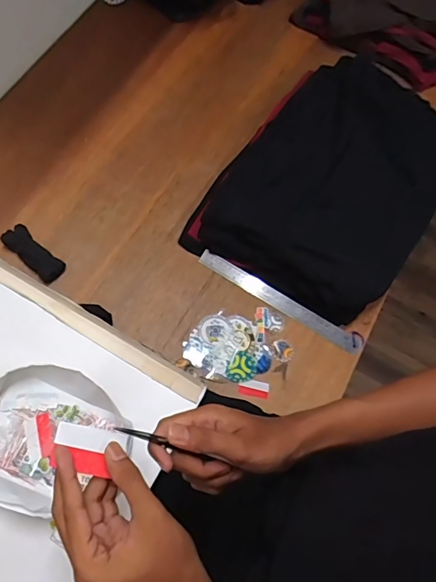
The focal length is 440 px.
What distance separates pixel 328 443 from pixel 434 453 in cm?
9.0

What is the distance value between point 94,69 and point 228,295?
62.1 cm

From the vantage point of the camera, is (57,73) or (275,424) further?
(57,73)

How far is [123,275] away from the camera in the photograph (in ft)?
2.653

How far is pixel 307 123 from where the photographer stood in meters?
0.921

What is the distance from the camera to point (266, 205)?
0.834 meters

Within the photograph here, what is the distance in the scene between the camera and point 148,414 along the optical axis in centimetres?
55.9

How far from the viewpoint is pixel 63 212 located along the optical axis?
0.843 metres

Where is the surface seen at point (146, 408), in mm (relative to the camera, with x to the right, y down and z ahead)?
(-94, 153, 562)

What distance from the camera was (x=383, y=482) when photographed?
16.47 inches

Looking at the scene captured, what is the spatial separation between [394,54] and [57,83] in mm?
759

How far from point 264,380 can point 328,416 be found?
1.125 ft

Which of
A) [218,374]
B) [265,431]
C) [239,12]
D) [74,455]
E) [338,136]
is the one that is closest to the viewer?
[74,455]

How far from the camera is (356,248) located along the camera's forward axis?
0.847 metres

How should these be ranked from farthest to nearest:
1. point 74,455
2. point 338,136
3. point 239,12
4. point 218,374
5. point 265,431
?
1. point 239,12
2. point 338,136
3. point 218,374
4. point 265,431
5. point 74,455

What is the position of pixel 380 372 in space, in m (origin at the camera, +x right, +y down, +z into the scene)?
(0.570, 0.293, 1.612)

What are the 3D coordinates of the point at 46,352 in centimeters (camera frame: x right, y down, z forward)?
(-23.2, 8.4, 57.7)

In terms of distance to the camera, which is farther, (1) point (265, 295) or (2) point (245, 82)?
(2) point (245, 82)

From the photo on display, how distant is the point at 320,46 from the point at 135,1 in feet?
1.499

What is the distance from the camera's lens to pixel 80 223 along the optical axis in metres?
0.845

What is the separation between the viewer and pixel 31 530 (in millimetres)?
508

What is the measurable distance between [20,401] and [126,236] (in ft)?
1.328

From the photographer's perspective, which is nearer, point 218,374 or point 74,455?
point 74,455
